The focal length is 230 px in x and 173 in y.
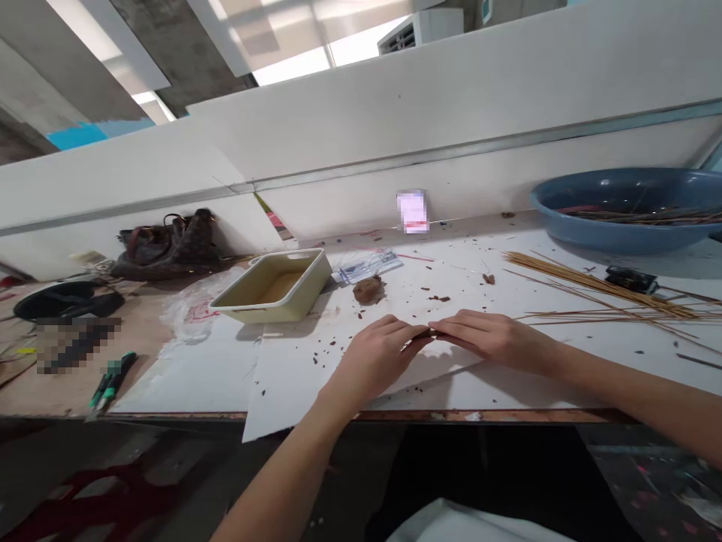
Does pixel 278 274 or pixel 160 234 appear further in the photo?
pixel 160 234

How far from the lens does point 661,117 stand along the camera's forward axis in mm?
410

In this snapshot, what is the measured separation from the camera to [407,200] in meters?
0.689

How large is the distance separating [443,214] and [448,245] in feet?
0.663

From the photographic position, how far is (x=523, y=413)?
10.75 inches

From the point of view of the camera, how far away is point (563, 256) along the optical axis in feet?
1.589

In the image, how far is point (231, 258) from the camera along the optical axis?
1.015 meters

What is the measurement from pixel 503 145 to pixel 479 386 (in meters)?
0.664

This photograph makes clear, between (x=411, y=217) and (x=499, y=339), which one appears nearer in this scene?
(x=499, y=339)

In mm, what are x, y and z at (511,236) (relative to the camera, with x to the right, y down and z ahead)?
(425, -129, 605)

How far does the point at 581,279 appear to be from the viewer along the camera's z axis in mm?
412

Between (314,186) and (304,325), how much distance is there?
1.613 feet

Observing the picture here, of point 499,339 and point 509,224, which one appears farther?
point 509,224

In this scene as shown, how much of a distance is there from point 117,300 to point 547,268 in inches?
53.61

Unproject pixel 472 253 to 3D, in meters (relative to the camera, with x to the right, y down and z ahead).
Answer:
(0.298, -0.064, 0.580)

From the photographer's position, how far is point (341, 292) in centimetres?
58.5

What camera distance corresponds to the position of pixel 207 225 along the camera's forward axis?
35.22 inches

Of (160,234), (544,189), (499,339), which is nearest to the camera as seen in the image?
(499,339)

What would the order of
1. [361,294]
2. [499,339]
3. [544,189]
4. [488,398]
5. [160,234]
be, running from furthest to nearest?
[160,234] → [544,189] → [361,294] → [488,398] → [499,339]

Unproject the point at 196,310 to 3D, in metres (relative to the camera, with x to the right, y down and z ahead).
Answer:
(-0.434, 0.140, 0.692)

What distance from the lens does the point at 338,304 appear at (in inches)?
21.42

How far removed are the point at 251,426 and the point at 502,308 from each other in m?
0.468

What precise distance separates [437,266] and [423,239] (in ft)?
0.614
